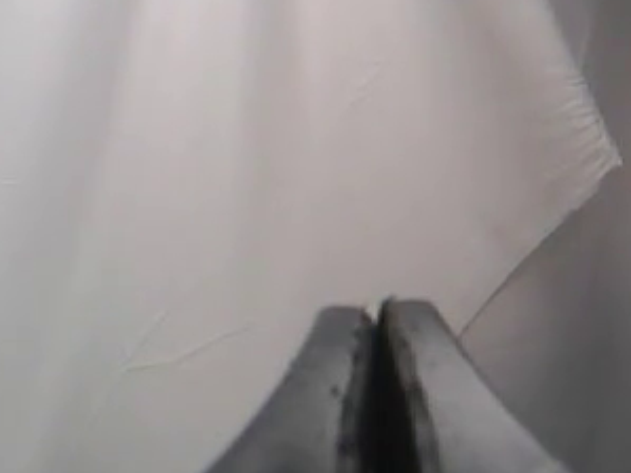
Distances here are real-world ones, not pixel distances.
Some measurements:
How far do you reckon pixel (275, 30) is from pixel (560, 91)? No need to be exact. 25 centimetres.
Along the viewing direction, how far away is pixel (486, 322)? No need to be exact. 90 centimetres.
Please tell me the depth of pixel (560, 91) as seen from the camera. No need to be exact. 88 centimetres.
